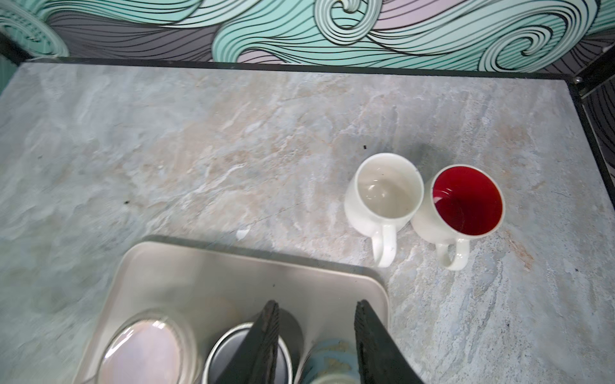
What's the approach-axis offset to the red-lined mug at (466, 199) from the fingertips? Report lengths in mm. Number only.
199

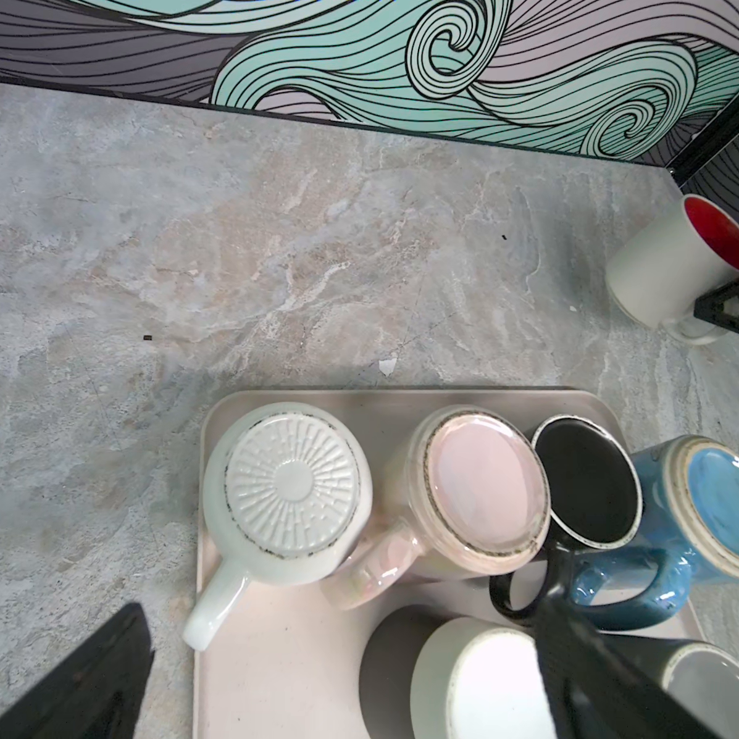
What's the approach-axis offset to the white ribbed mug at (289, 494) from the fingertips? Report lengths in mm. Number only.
108

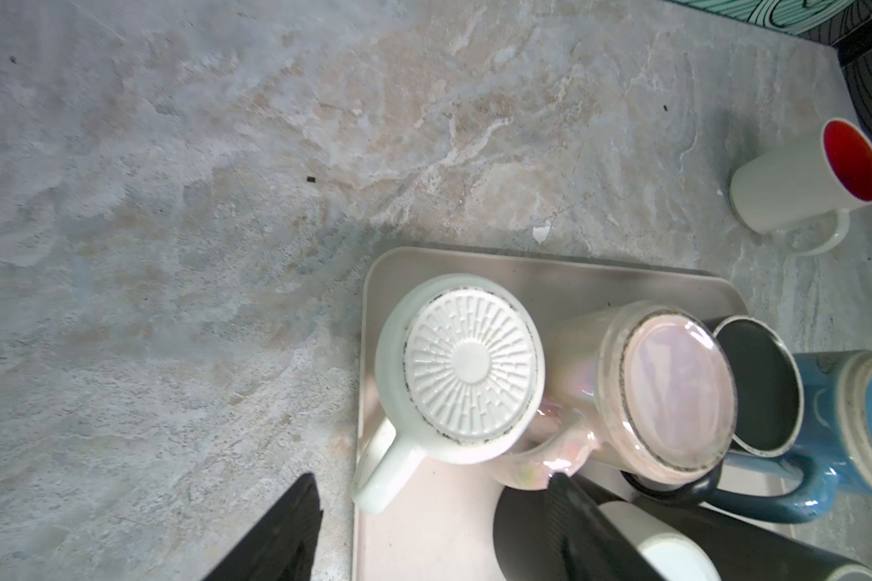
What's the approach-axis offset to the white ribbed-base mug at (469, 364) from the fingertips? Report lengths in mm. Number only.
73

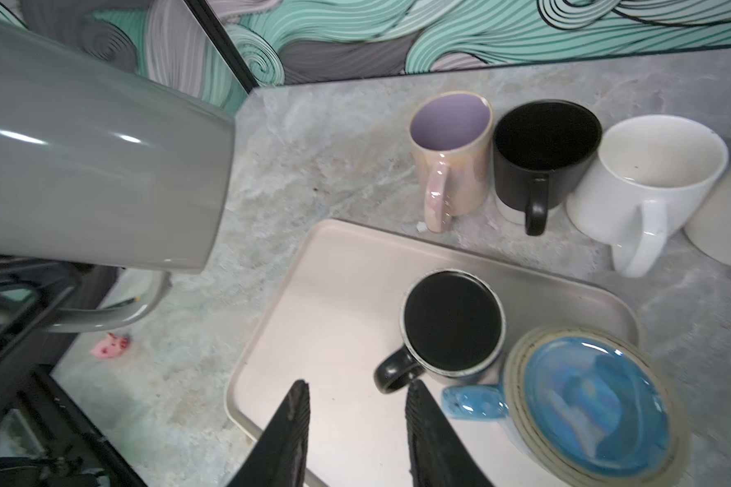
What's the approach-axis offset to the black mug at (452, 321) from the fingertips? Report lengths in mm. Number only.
108

